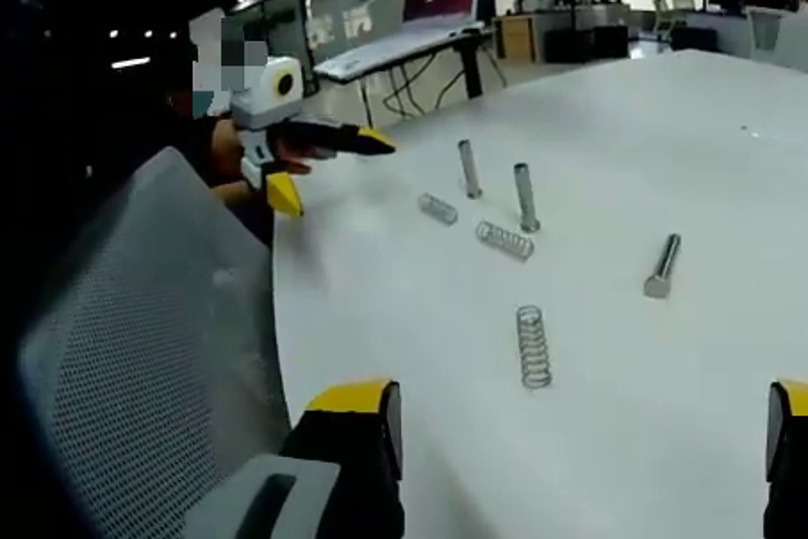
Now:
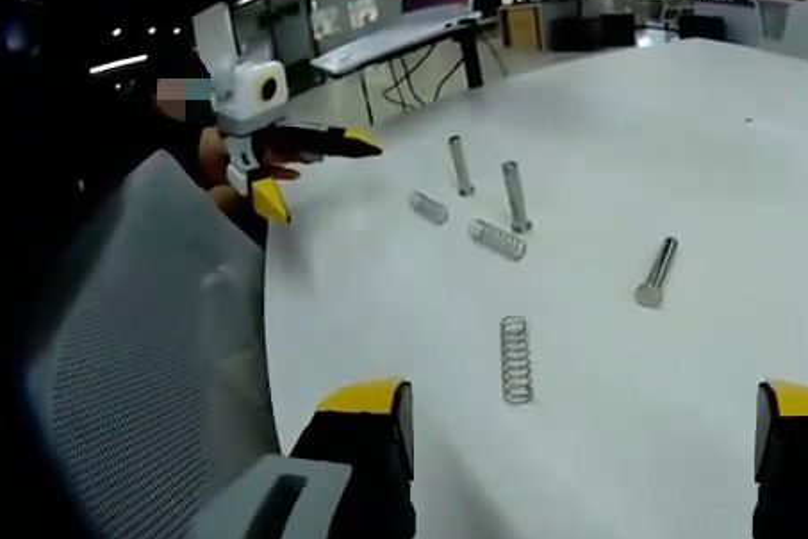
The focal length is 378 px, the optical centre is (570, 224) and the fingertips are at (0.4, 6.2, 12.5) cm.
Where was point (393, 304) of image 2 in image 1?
[406, 298]
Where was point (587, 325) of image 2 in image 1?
[599, 316]
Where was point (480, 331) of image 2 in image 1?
[487, 329]
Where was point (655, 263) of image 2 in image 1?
[661, 257]
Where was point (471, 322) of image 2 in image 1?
[479, 320]
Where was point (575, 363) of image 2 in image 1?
[588, 351]
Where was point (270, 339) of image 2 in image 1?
[280, 335]
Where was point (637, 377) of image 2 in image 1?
[649, 363]
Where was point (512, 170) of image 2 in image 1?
[523, 172]
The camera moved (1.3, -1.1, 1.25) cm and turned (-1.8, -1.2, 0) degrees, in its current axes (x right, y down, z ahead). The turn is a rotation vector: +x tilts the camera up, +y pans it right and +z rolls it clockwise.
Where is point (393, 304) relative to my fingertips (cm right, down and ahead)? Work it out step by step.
In image 1: (406, 298)
Lens distortion: too large to triangulate
Depth by eye ≈ 24.9 cm
Right of the camera ≈ -12.9 cm
Down from the camera ≈ 5.8 cm
Offset = (right, down, depth) − fingertips = (-12.9, 5.8, 24.9) − (0.4, 6.2, 12.5) = (-13.3, -0.4, 12.4) cm
Between the fingers? no
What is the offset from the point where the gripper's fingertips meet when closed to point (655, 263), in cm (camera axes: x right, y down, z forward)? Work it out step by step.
In image 1: (661, 257)
Lens distortion: small
With the camera's turn undone = (661, 257) rotated by (1.8, 1.2, 0) degrees = (669, 245)
Parallax in y = 245 − 263 = -18 px
Pixels from centre = 245 − 224 = 21 px
Depth = (focal length × move down − pixels from centre × move ahead) ÷ parallax = (378 × (-1.1) − 21 × 1.25) ÷ (-18) = (-415.8 − 26.25) ÷ (-18) = -442.05 ÷ (-18) = 24.6 cm
Right of the camera = (x − centre x) × depth ÷ focal length = (655 − 570) × 24.6 ÷ 378 = 5.5 cm
Down from the camera = (y − centre y) × depth ÷ focal length = (263 − 224) × 24.6 ÷ 378 = 2.5 cm
Offset = (right, down, depth) − fingertips = (5.5, 2.5, 24.6) − (0.4, 6.2, 12.5) = (5.1, -3.7, 12.1) cm
Between the fingers? no
